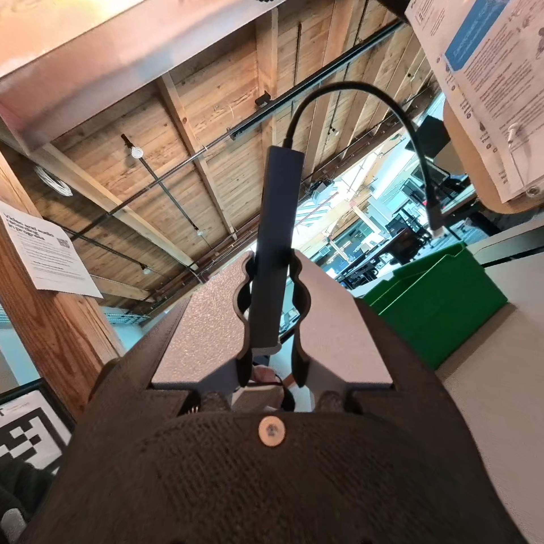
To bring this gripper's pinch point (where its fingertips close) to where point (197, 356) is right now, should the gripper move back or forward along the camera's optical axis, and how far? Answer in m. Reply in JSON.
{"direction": "back", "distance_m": 0.083}

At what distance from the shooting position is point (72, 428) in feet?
2.032

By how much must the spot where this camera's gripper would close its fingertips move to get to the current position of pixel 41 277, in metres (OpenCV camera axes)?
(-0.784, 0.032, 0.625)

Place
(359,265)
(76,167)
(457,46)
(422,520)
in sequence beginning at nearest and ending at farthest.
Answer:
(422,520)
(457,46)
(76,167)
(359,265)

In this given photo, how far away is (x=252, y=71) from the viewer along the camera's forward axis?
284.0cm

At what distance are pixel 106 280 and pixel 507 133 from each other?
4969 millimetres

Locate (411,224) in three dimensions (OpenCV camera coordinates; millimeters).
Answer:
(2966, -1015, 4852)

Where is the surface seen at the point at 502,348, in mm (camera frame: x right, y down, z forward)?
(259, 86, 256)

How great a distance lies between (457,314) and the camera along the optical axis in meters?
0.312

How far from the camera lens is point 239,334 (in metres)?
0.077

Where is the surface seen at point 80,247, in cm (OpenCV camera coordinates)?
(-267.9, -34.6, 319.0)

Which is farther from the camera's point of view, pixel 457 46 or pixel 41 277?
pixel 41 277

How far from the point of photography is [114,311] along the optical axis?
478.9cm

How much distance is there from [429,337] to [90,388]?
90.7 cm

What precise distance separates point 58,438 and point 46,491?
382 millimetres

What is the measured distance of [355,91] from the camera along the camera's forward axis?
185.55 inches

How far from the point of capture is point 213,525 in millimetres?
38

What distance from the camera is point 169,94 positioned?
218.5 centimetres

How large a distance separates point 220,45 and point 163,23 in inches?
61.32

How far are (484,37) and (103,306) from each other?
5.675 metres

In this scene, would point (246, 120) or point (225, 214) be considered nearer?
point (246, 120)

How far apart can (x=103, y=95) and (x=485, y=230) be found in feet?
9.886

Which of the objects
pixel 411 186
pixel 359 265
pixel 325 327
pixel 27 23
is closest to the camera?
pixel 325 327

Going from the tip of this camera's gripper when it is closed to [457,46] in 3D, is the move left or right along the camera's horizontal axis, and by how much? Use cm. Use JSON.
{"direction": "right", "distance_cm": 28.4}

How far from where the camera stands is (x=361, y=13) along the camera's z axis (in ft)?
10.596

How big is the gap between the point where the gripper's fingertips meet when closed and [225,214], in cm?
456.6

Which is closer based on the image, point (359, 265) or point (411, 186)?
point (411, 186)
